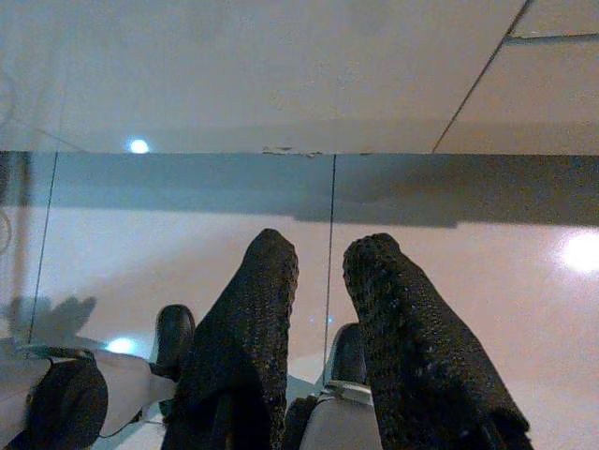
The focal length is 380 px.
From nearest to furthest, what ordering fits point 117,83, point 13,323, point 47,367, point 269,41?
point 269,41, point 47,367, point 117,83, point 13,323

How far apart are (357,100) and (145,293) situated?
52.4 cm

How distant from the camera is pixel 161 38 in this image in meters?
0.293

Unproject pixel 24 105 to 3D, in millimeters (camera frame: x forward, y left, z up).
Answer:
(459, 337, 141)

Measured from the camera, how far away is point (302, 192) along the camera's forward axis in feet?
2.157

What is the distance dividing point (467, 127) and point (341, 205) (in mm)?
260

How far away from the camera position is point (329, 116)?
16.50 inches

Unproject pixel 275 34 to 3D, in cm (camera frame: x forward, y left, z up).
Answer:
(27.7, 1.6, 13.8)

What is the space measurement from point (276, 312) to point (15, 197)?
3.008ft

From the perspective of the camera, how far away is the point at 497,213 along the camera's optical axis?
61.4 cm

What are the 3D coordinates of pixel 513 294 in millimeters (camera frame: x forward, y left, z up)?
(596, -351, -122)

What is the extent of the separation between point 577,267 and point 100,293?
832 mm

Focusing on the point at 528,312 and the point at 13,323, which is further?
the point at 13,323

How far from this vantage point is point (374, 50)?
0.289 metres

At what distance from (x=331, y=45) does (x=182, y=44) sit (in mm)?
120

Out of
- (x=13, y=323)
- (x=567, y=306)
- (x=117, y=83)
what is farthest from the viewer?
(x=13, y=323)

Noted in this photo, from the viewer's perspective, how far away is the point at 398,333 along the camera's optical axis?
0.068 meters

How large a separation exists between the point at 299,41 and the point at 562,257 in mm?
563

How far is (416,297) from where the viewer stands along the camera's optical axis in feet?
0.226

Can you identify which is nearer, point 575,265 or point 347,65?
point 347,65

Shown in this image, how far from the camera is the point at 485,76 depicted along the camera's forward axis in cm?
32.1

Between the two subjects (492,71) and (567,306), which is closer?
(492,71)

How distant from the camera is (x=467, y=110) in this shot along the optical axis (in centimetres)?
38.5
